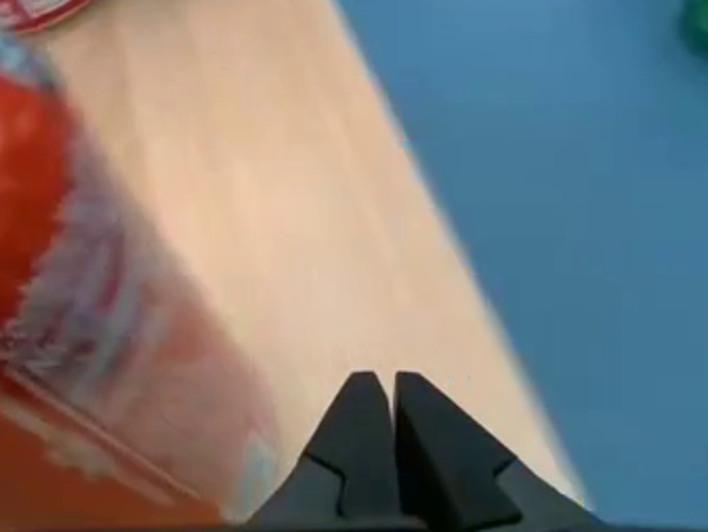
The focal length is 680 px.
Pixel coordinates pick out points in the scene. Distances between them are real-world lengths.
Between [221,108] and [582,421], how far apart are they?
0.650 feet

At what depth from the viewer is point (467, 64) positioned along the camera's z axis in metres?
0.419

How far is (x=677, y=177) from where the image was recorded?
356 millimetres

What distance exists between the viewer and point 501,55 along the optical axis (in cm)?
41.8

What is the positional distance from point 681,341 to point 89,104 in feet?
0.865

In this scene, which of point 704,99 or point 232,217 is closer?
point 232,217

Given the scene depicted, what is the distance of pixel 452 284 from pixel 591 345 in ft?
0.536

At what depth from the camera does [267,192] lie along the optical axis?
201 mm

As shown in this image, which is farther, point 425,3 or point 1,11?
point 425,3

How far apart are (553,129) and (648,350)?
138 mm

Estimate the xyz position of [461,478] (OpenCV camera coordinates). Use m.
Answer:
(0.011, 0.022, 0.071)

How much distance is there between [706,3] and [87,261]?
395 millimetres

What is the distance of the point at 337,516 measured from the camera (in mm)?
61

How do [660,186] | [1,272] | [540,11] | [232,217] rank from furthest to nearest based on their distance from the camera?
[540,11]
[660,186]
[232,217]
[1,272]

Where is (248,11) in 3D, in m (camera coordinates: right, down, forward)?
(-0.038, -0.090, 0.243)

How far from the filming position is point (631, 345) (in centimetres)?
31.0

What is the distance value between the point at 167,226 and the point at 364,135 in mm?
65

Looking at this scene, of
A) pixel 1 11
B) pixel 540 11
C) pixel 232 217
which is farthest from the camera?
pixel 540 11

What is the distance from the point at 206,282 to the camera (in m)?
0.186

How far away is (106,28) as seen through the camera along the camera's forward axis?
25.0 centimetres

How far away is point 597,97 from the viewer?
0.391m

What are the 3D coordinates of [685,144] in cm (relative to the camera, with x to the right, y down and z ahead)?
(17.4, -6.4, 36.6)

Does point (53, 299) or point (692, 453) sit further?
point (692, 453)
